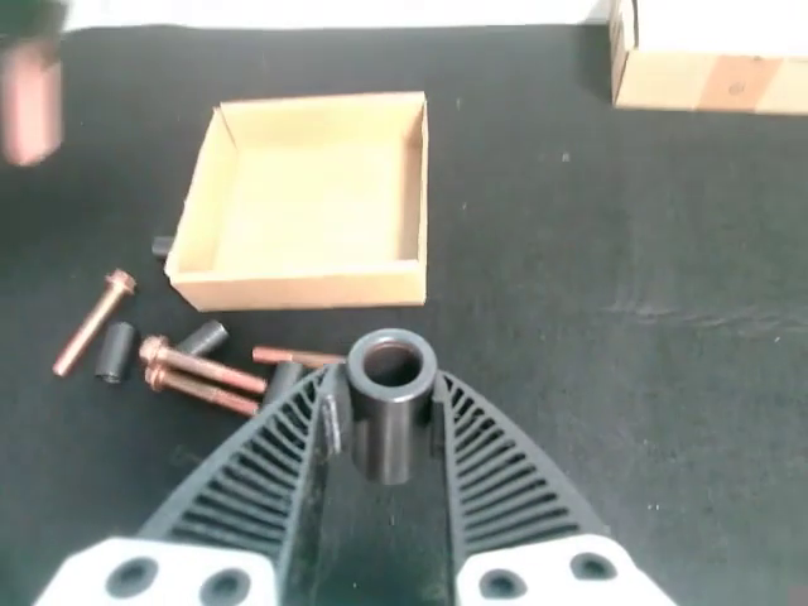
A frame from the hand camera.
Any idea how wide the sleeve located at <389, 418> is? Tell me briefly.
The sleeve located at <389, 418> has a width of 1.7 centimetres.
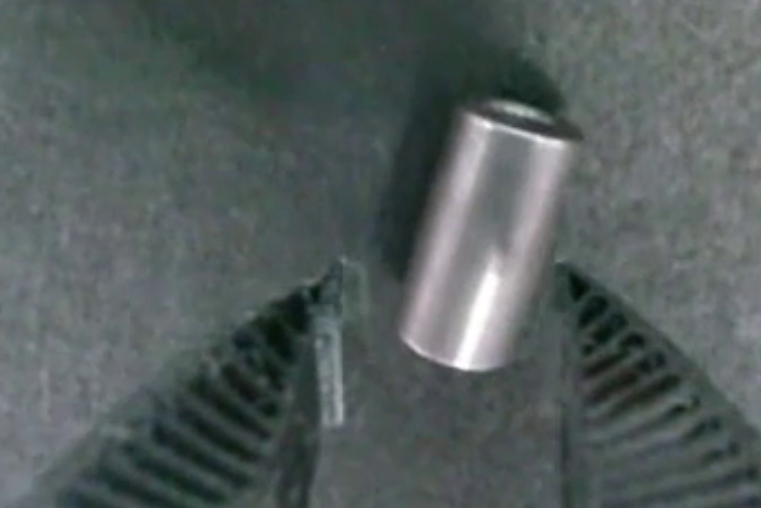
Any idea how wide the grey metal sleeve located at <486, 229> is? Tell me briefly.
The grey metal sleeve located at <486, 229> has a width of 1.8 centimetres.
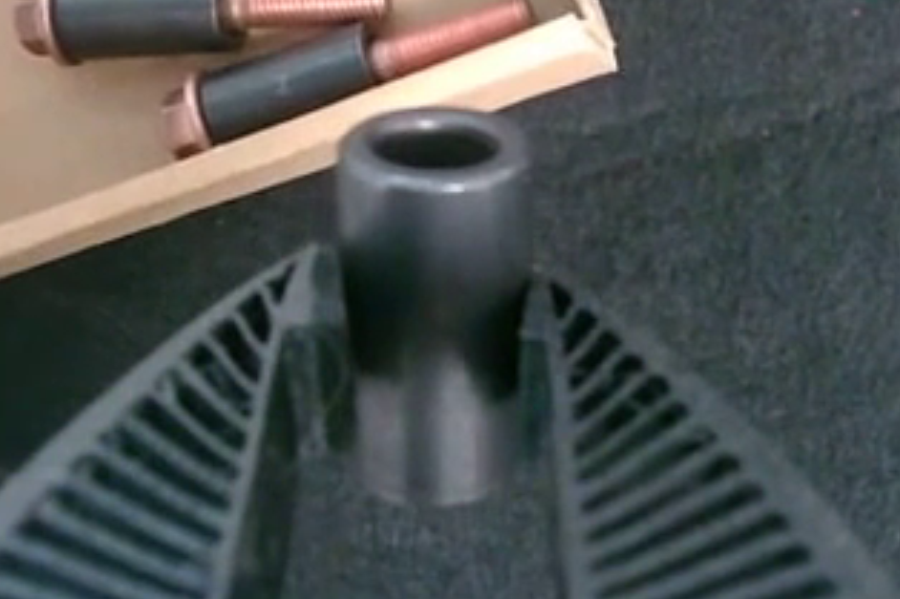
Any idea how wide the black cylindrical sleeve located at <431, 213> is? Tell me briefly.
The black cylindrical sleeve located at <431, 213> has a width of 1.7 centimetres.
